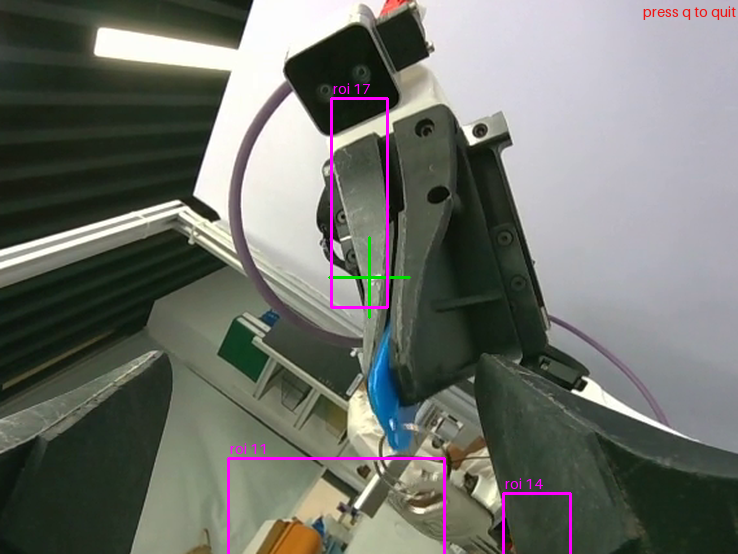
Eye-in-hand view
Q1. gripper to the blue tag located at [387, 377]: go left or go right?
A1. Hmm, right.

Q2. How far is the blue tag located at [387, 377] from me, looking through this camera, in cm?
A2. It's 12.8 cm away.

